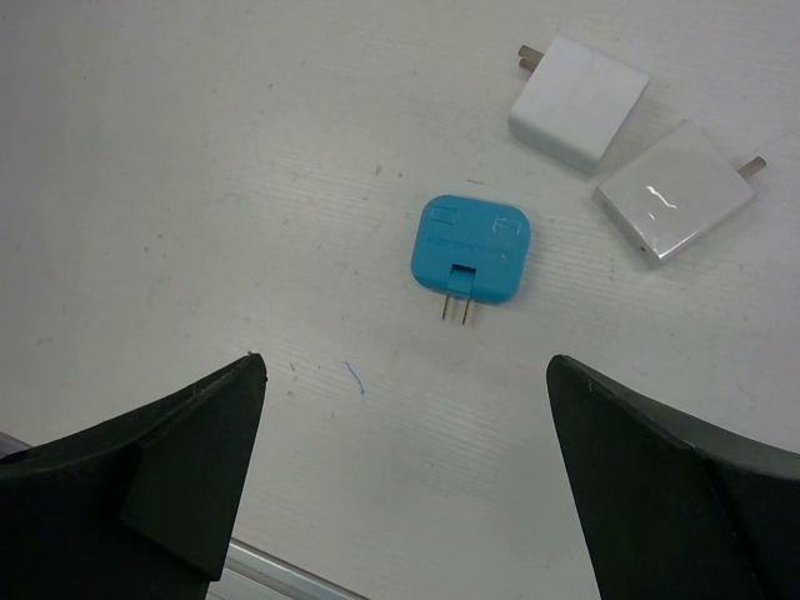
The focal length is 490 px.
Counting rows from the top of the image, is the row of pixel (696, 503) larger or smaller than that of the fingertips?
Larger.
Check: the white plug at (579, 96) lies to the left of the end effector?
No
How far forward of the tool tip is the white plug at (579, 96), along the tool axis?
About 0.170 metres.
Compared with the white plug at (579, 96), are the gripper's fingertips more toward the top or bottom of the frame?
Bottom.
